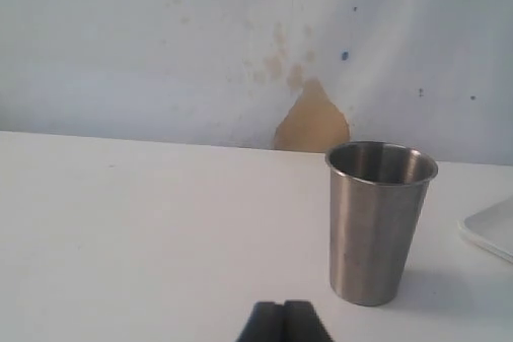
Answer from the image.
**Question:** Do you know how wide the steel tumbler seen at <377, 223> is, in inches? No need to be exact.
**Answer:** approximately 3 in

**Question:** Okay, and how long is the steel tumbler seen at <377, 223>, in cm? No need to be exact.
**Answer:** approximately 14 cm

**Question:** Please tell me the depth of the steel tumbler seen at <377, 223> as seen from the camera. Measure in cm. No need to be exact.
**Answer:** approximately 37 cm

